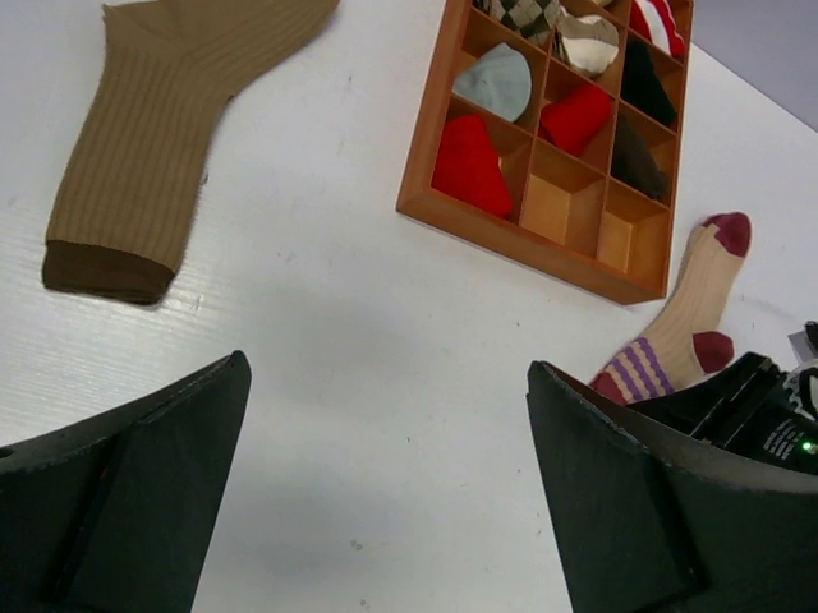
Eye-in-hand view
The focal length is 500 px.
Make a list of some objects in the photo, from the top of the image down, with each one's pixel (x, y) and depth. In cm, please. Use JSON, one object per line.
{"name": "red white striped sock", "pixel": [653, 19], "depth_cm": 51.9}
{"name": "beige striped rolled sock", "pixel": [588, 44], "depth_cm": 47.2}
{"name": "gray rolled sock", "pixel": [500, 82], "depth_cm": 42.0}
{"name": "black rolled sock", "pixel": [642, 87], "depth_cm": 49.8}
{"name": "red rolled sock", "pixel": [570, 123], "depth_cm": 44.6}
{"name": "black rolled sock", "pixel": [634, 165], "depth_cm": 47.7}
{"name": "red rolled sock", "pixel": [467, 170], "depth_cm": 40.1}
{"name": "wooden compartment box", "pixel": [570, 221], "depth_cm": 48.2}
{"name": "brown ribbed sock", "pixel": [120, 222], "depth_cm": 32.1}
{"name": "checkered rolled sock", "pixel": [684, 345], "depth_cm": 52.9}

